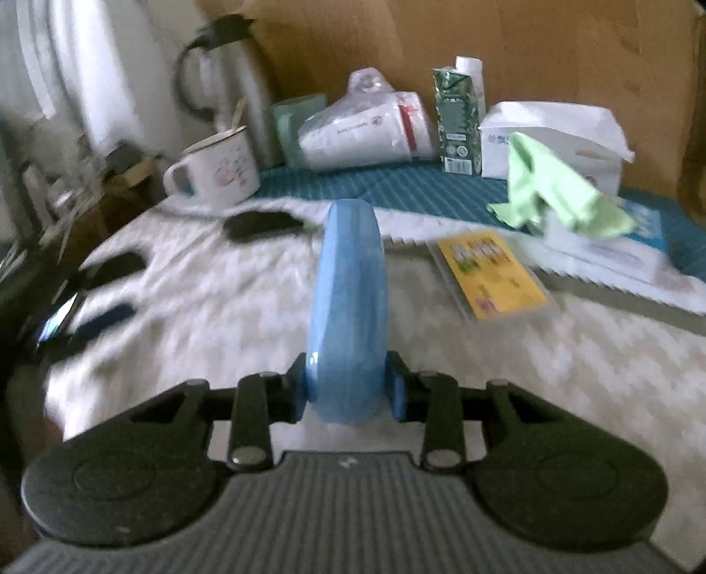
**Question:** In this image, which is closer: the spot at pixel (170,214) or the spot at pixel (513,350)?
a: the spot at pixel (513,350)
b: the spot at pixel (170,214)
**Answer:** a

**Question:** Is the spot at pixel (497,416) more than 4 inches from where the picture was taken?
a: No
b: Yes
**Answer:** a

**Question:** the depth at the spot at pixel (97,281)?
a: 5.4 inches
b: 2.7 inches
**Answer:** a

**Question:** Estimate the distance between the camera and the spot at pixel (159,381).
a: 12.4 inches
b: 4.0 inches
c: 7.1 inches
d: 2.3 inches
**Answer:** c

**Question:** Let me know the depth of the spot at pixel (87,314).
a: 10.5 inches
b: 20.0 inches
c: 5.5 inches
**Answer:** a

